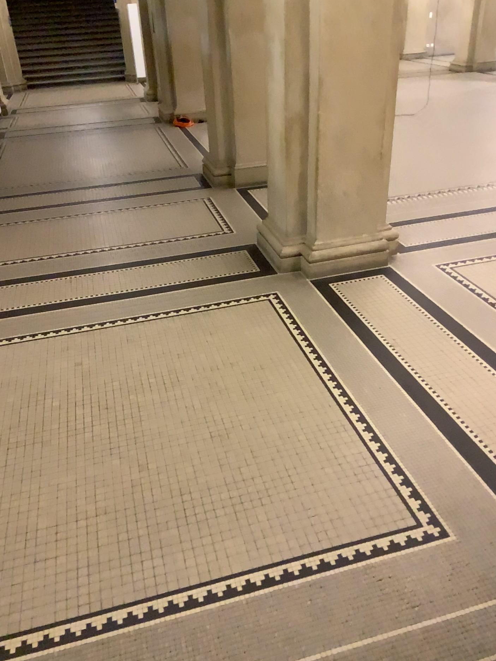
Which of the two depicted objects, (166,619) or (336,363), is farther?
(336,363)

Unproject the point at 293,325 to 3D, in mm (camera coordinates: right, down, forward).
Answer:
(330, -34, 4035)

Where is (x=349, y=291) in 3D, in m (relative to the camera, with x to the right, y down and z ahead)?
(0.81, -0.31, 4.44)

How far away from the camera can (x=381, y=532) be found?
8.11 feet

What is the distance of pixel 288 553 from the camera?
240 centimetres

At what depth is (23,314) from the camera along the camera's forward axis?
4376 millimetres

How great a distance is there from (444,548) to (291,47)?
134 inches

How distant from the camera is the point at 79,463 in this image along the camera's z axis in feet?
9.61

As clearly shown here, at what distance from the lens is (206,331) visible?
13.3ft

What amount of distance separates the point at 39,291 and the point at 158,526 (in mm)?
2829

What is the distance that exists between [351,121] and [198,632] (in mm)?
3530

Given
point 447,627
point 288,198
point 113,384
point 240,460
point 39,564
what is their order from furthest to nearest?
1. point 288,198
2. point 113,384
3. point 240,460
4. point 39,564
5. point 447,627

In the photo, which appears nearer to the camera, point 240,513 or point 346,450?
point 240,513

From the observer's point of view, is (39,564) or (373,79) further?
(373,79)

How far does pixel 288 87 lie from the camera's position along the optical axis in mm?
4138

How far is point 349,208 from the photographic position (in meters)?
4.53

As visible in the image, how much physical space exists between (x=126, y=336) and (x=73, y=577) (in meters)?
1.97

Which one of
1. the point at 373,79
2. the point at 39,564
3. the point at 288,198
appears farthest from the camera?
the point at 288,198

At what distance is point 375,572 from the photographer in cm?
230

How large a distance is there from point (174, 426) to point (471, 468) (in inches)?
61.5

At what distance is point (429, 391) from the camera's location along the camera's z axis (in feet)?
10.8

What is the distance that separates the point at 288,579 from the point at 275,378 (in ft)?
4.61

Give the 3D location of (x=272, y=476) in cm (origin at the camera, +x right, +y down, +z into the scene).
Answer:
(12, 73, 279)
